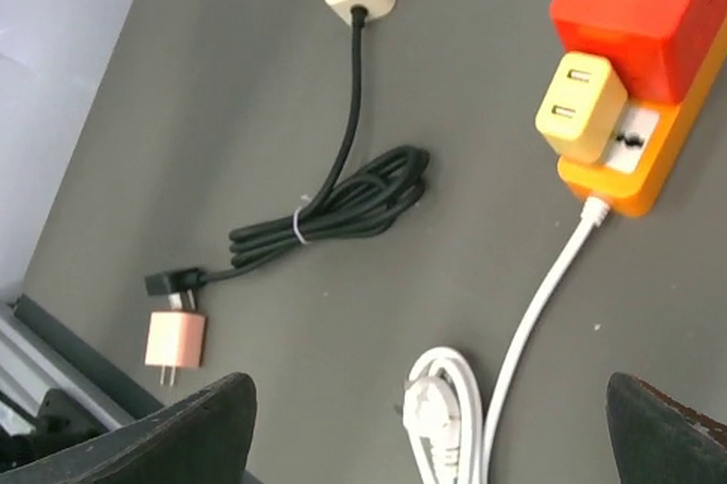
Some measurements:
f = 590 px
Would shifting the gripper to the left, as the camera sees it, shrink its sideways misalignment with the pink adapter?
Yes

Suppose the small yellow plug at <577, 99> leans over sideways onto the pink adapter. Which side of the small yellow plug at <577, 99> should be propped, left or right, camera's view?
Left

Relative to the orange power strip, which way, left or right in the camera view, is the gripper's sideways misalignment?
Left

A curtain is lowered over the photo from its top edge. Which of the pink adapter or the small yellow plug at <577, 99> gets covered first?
The small yellow plug

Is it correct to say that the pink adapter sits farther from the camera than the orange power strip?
Yes

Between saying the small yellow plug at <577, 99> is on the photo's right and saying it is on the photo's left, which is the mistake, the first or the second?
The second

